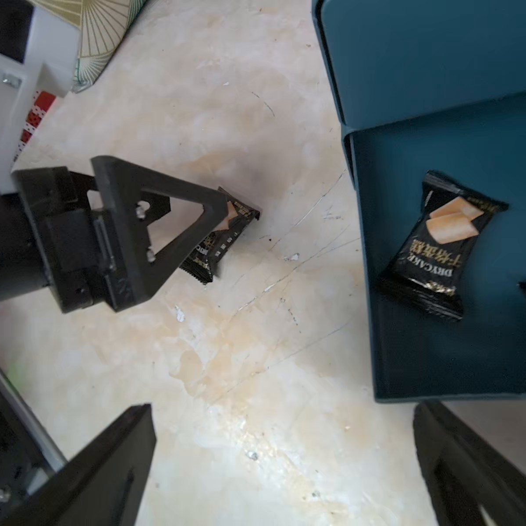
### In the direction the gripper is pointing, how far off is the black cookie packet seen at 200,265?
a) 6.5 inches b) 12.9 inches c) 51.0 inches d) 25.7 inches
a

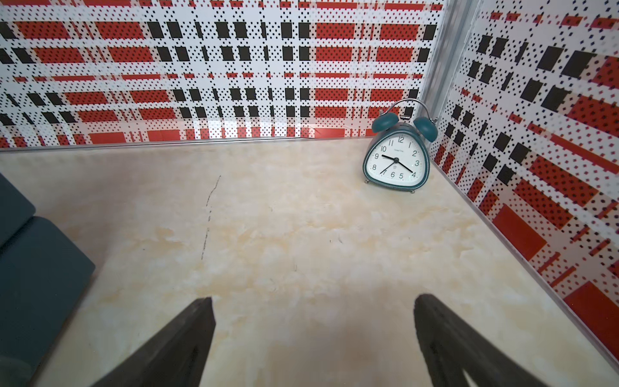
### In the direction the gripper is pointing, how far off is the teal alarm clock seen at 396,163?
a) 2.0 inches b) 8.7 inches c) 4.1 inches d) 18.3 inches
b

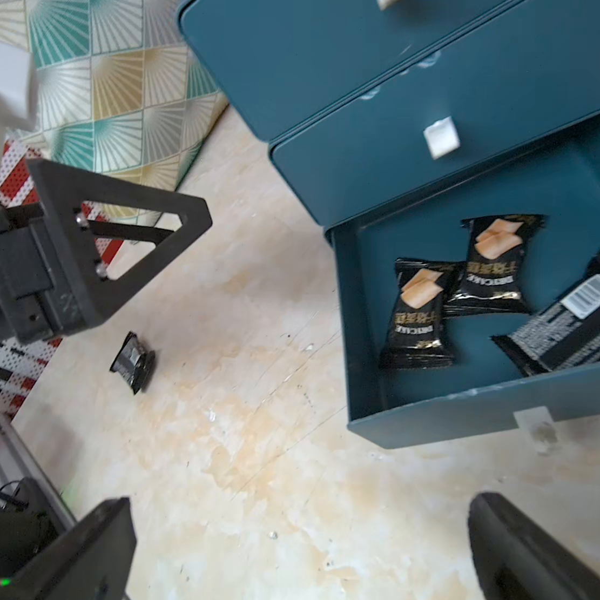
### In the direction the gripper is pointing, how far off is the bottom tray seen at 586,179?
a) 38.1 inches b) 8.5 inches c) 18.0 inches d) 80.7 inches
b

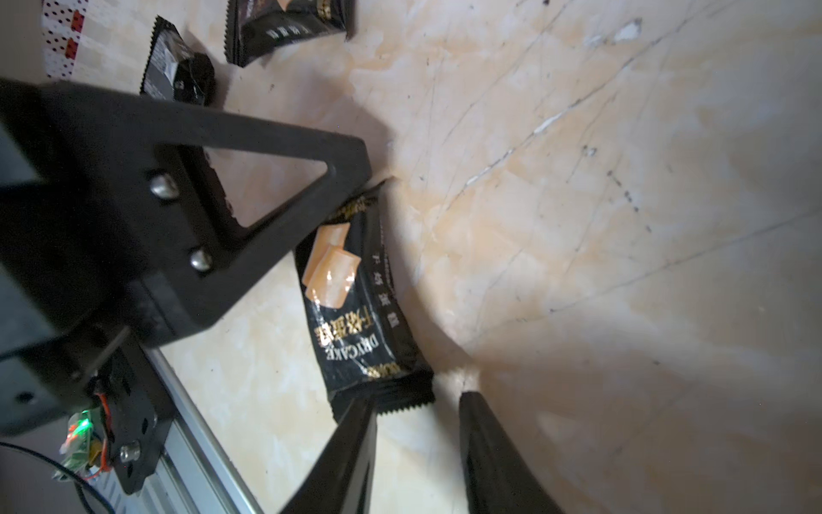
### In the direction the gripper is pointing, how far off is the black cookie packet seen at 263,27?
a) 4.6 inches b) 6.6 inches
a

